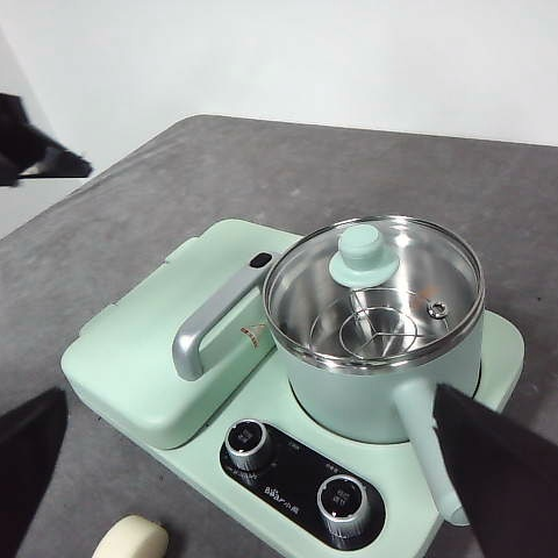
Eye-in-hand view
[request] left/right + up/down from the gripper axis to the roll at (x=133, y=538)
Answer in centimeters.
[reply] left: 8.8 centimeters, down: 25.2 centimeters
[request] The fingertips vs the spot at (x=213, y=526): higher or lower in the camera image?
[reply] higher
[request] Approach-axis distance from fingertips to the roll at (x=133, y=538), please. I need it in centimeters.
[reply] 19.2 centimeters
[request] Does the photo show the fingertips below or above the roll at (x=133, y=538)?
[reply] above
